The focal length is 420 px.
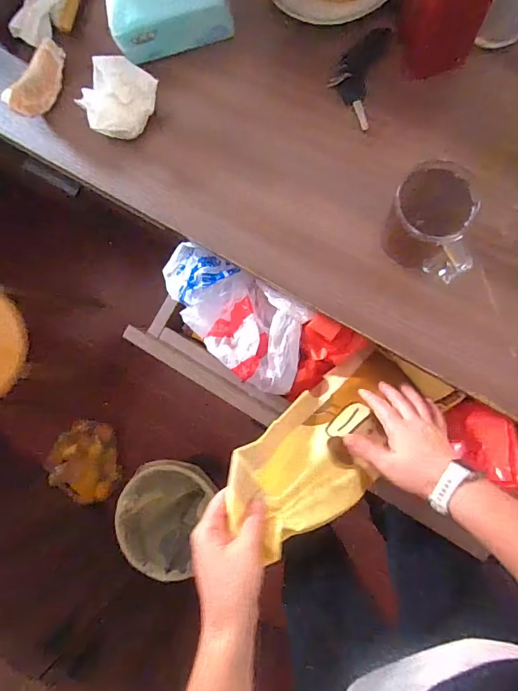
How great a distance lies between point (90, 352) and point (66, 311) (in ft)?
0.52

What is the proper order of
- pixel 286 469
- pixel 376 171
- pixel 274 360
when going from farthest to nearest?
pixel 274 360 → pixel 376 171 → pixel 286 469

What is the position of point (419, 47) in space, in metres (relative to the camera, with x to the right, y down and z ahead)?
(0.181, -0.336, 0.476)

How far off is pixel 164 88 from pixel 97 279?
96.6 centimetres

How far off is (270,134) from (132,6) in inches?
8.58

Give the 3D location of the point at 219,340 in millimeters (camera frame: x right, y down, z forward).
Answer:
(-52, -7, 561)

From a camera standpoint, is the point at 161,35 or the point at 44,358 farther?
the point at 44,358

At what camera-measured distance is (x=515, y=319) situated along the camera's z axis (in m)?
0.47

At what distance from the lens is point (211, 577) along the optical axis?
0.35 metres

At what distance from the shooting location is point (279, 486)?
1.379ft

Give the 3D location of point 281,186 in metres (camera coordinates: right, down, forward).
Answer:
(0.028, -0.192, 0.510)

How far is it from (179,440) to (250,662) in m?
1.17

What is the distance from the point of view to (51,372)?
1398mm

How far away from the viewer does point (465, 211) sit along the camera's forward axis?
38.3 centimetres

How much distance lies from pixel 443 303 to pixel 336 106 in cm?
26.6

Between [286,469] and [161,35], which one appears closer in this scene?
[286,469]

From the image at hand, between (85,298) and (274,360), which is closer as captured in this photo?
(274,360)

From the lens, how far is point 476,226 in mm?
467

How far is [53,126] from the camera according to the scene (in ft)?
1.92

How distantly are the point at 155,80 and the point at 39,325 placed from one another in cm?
105.4

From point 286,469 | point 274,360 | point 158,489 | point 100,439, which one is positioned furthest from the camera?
point 100,439

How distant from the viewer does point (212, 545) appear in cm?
36.3

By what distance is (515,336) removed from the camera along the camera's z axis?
0.47 m
